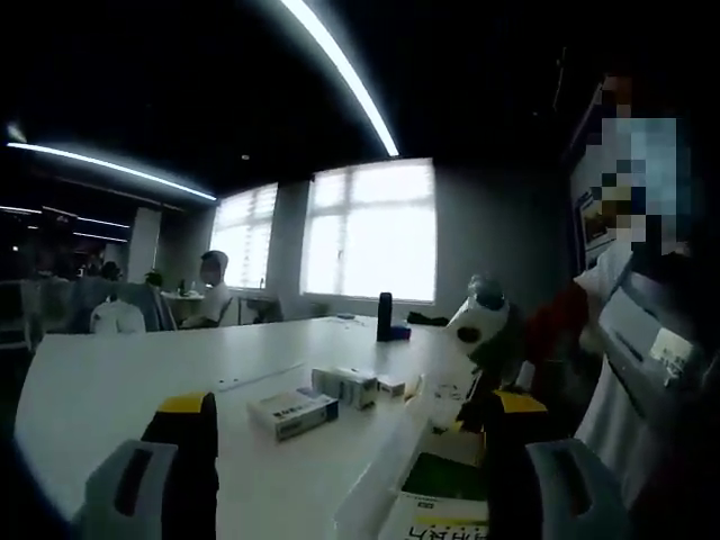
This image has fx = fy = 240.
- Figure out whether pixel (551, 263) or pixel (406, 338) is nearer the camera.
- Pixel (406, 338) is closer.
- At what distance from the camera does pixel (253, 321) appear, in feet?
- 10.4 feet from the camera.
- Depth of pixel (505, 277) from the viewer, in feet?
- 7.0 feet from the camera.
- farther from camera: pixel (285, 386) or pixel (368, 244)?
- It's pixel (368, 244).
